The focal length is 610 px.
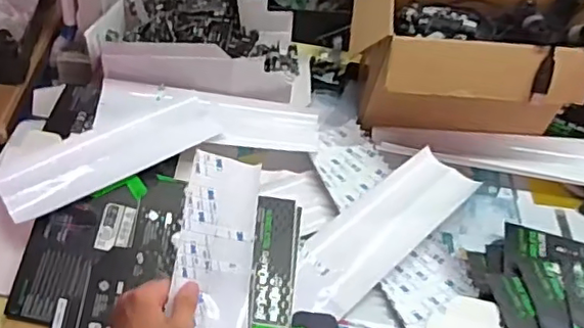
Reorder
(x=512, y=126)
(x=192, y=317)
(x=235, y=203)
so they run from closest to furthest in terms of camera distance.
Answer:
(x=192, y=317) → (x=235, y=203) → (x=512, y=126)

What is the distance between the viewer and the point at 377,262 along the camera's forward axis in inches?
27.77

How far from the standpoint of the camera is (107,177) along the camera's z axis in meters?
0.695

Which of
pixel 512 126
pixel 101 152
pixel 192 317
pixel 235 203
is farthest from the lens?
pixel 512 126

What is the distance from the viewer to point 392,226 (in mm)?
731

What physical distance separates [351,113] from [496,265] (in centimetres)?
29.0

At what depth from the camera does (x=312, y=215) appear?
754 millimetres

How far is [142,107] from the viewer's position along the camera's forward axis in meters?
0.793

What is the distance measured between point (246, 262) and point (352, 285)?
12.4cm

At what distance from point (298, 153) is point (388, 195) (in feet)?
0.412

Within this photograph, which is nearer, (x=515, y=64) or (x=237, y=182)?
(x=237, y=182)

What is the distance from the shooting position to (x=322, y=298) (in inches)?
26.57

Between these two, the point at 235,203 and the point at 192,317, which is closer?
the point at 192,317

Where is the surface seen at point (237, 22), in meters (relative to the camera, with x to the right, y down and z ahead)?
(-0.083, -0.206, 0.918)

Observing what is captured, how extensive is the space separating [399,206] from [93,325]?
0.376 m

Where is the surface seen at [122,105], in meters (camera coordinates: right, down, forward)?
(-0.224, -0.078, 0.789)

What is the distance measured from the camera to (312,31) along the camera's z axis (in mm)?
977

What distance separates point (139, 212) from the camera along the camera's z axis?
68.6 centimetres

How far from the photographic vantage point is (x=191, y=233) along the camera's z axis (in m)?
0.619

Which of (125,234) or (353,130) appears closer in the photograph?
(125,234)

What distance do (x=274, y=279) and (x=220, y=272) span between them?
7.3 cm

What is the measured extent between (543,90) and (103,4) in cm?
59.2

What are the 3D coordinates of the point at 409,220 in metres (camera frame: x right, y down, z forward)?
(0.130, 0.066, 0.735)
